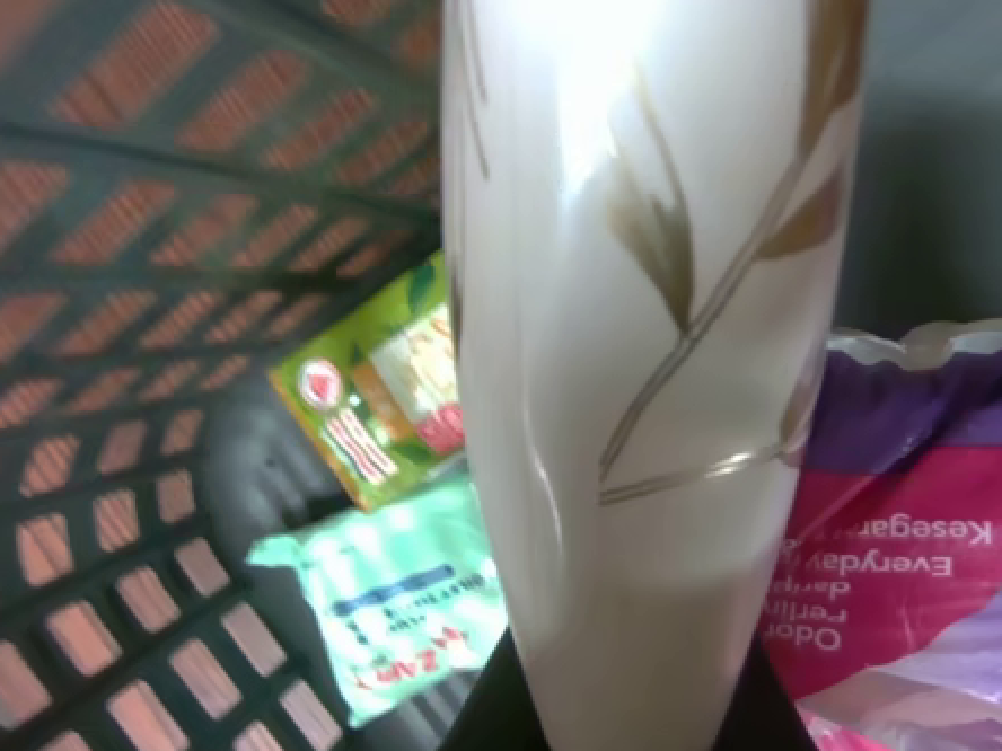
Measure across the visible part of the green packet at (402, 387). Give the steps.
Actual size ≈ 5.2 cm
Endpoints: (352, 314), (452, 459)
Size in pixels = sqrt((452 - 352)^2 + (459 - 314)^2) = 176 px
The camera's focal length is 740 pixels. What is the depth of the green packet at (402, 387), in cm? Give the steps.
Distance from the camera = focal length * actual size / size in pixels = 740 * 5.2 / 176 = 21.9 cm
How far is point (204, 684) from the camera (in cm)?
24.0
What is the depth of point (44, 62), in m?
0.096
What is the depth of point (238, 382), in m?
0.256
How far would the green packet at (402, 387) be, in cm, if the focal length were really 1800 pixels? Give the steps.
Distance from the camera = focal length * actual size / size in pixels = 1800 * 5.2 / 176 = 53.2 cm
